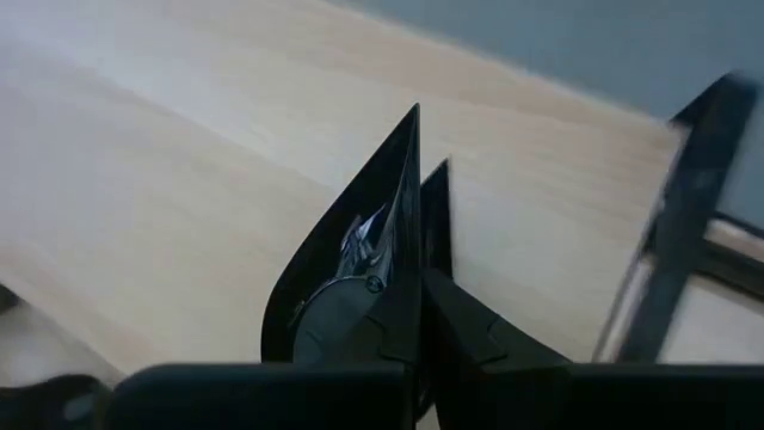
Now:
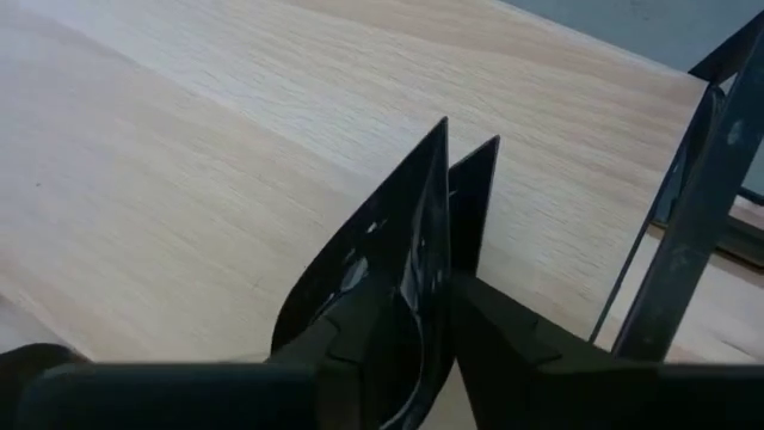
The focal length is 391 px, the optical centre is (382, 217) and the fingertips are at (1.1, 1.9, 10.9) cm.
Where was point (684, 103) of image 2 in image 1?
[663, 148]
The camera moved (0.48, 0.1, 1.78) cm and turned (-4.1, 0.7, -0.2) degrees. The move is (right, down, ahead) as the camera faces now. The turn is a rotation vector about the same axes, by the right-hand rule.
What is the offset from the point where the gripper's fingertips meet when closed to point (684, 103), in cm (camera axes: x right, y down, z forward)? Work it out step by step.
Same point in image 1: (663, 148)
Lens distortion: small
With the camera's turn undone = (663, 148) rotated by (4.1, -0.7, 0.2) degrees = (660, 120)
Parallax in x = 660 - 684 = -24 px
Pixels from centre = 660 - 382 = 278 px
Depth = (focal length * move right - pixels from centre * move ahead) / parallax = (391 * 0.48 - 278 * 1.78) / (-24) = (187.68 - 494.84) / (-24) = -307.16 / (-24) = 12.8 cm
Right of the camera = (x - centre x) * depth / focal length = (684 - 382) * 12.8 / 391 = 9.9 cm
Down from the camera = (y - centre y) * depth / focal length = (103 - 217) * 12.8 / 391 = -3.7 cm
From the fingertips = (right, down, depth) - fingertips = (9.9, -3.7, 12.8) - (1.1, 1.9, 10.9) = (8.8, -5.6, 1.9) cm
Is that point where the fingertips would close? no
